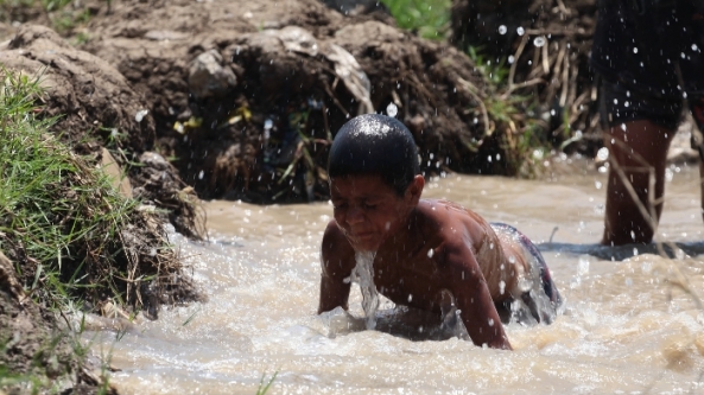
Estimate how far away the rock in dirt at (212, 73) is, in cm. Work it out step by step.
Edge pixels: (187, 79), (236, 79)
True size ~ 27.2 cm
Size in pixels = 236 - 187 = 49 px
Focal length ~ 2550 px
Distance = focal length * true size / size in pixels = 2550 * 27.2 / 49 = 1415.5 cm
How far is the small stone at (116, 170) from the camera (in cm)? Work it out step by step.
Edge pixels: (100, 153), (132, 197)
True size ~ 21.9 cm
Size in pixels = sqrt((132 - 100)**2 + (197 - 153)**2) = 54 px
Distance = focal length * true size / size in pixels = 2550 * 21.9 / 54 = 1034.2 cm
